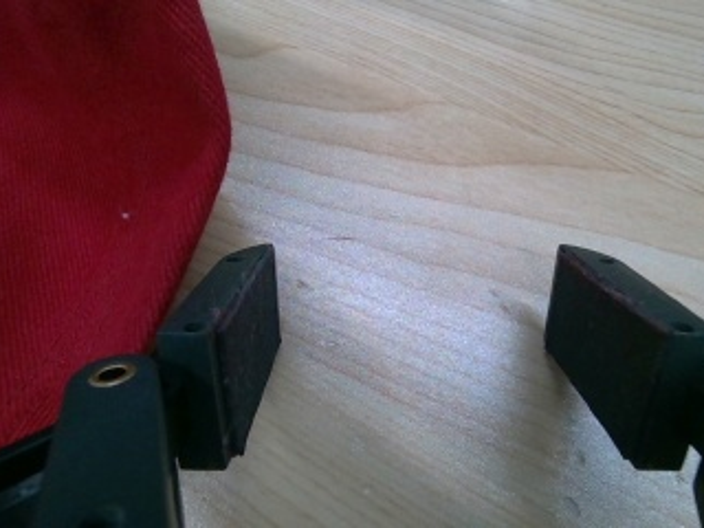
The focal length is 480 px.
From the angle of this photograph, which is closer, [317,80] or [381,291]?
[381,291]

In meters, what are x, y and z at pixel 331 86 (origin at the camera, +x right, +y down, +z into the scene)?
(-0.006, -0.055, 0.150)

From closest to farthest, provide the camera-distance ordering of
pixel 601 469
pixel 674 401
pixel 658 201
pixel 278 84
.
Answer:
pixel 674 401 → pixel 601 469 → pixel 658 201 → pixel 278 84

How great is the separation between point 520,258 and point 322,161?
6.0cm

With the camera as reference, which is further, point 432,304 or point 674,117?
point 674,117

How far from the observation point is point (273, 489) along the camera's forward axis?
97 millimetres

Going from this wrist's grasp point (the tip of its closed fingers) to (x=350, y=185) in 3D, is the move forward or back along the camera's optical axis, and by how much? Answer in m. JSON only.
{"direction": "forward", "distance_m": 0.020}

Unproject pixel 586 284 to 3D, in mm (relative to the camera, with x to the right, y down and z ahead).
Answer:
(41, 4, 82)

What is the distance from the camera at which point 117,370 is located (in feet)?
0.212

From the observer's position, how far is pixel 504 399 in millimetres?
103

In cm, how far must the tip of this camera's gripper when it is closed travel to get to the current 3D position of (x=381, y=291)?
0.8

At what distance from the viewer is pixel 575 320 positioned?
0.281 ft

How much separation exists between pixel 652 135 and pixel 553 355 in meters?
0.080

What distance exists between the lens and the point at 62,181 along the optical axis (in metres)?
0.113

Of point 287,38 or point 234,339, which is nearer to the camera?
point 234,339

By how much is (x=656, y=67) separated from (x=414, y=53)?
7.9 centimetres

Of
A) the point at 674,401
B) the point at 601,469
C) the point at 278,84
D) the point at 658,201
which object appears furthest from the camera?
the point at 278,84

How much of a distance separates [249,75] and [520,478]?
0.136m

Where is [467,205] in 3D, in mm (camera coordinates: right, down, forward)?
(31, -16, 127)

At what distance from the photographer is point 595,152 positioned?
13.4cm

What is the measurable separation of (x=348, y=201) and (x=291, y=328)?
0.038 meters

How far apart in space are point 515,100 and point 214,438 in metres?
0.128

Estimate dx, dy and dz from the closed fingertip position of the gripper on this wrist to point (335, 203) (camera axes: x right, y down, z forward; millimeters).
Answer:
(-19, -23, 17)

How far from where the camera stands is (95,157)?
0.125 meters

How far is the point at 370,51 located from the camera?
0.157 m

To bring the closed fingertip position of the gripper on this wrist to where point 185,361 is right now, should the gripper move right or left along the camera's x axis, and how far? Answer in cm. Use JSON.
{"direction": "left", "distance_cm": 3.6}

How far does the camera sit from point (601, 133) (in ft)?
0.451
